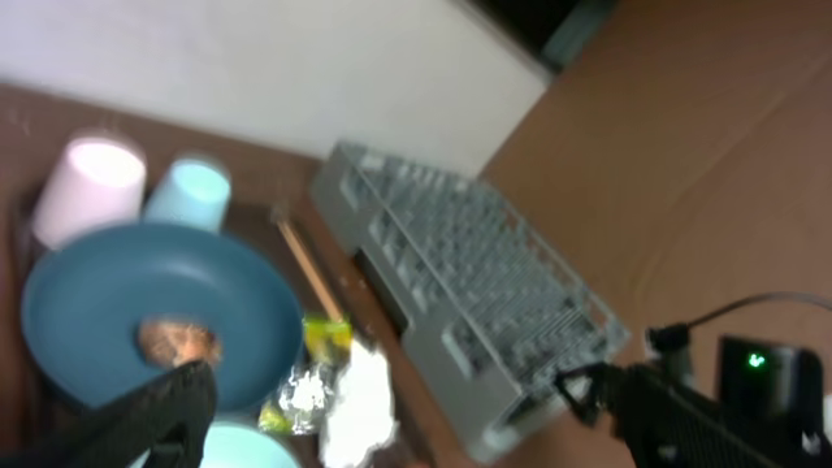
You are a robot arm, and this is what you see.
**Question:** Looking down the gripper's axis, how far ahead of the tips is the blue plate at column 139, row 272?
**Answer:** 25.0 cm

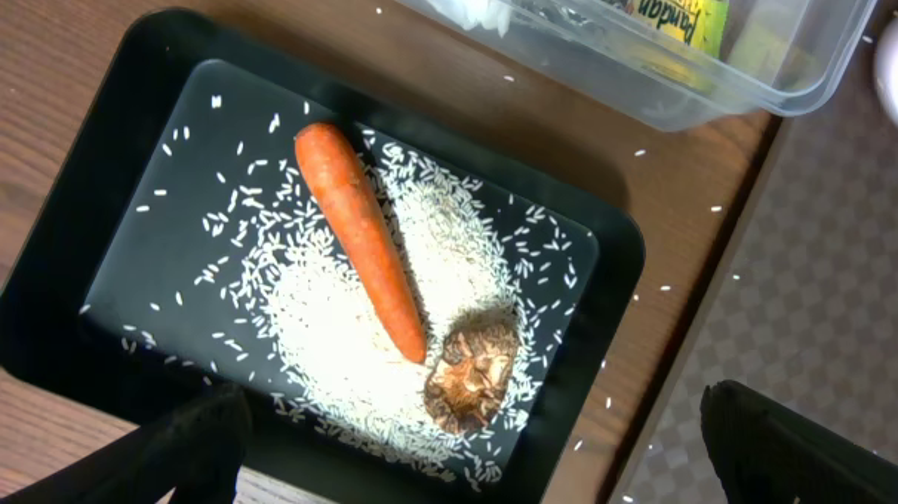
**Question:** Looking down the gripper's axis, how far ahead of the tips is the black tray at column 61, row 353?
**Answer:** 12.0 cm

